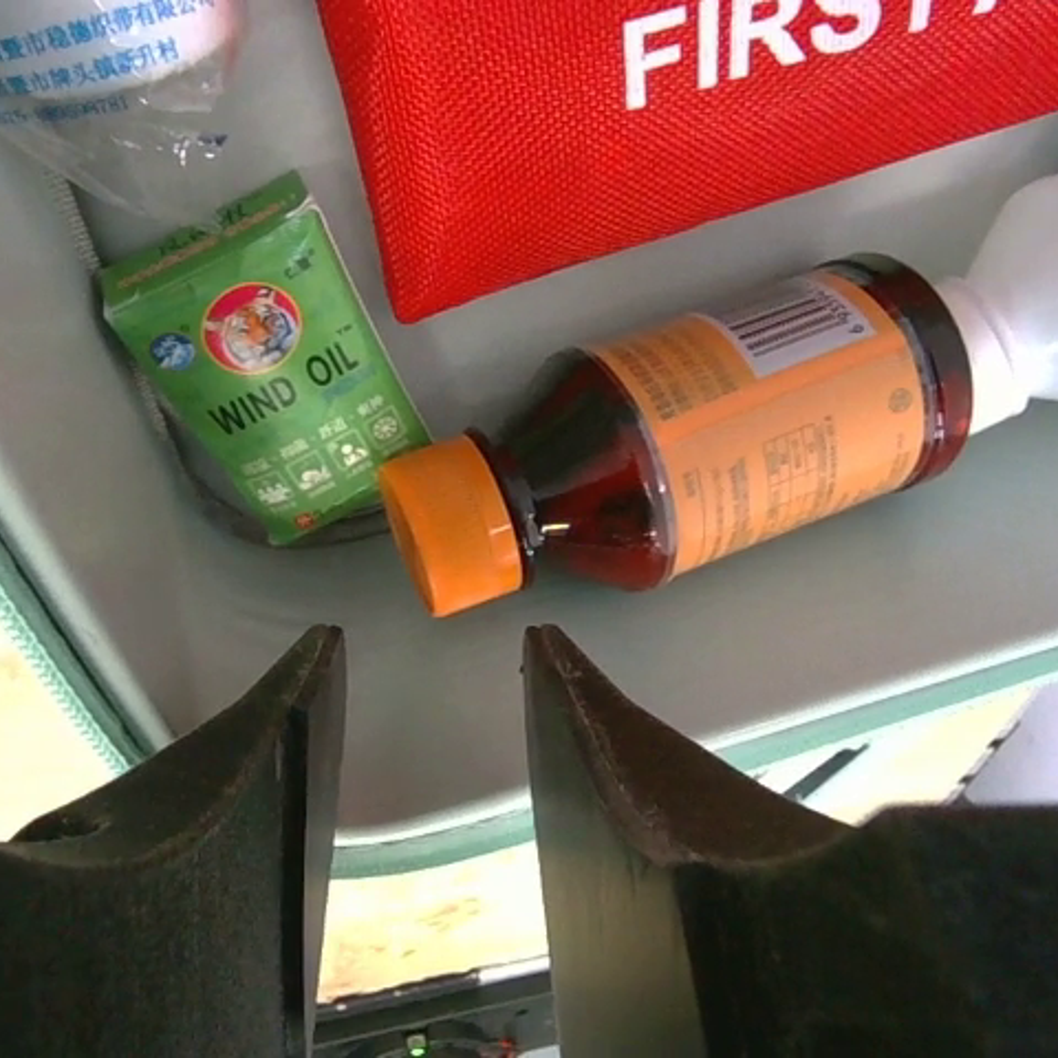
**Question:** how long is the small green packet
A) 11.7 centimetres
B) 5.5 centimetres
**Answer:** B

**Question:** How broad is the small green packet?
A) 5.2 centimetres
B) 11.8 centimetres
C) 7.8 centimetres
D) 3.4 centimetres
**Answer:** D

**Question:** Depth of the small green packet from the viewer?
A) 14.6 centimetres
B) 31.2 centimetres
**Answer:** A

